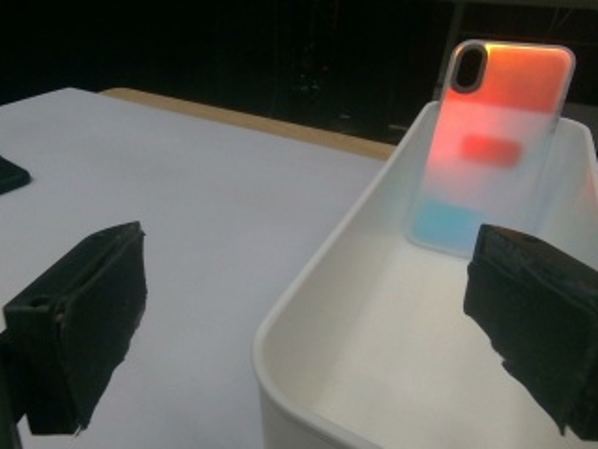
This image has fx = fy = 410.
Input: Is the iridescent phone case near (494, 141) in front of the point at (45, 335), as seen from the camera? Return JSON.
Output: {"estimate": false}
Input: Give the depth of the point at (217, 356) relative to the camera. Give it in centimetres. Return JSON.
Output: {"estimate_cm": 21.8}
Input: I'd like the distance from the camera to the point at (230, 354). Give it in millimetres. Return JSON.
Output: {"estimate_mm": 219}
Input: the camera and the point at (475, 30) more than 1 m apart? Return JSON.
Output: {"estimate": true}
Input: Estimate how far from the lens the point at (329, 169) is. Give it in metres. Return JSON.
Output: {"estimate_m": 0.418}
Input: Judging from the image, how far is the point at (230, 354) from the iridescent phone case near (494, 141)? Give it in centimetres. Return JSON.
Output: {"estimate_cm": 22.3}
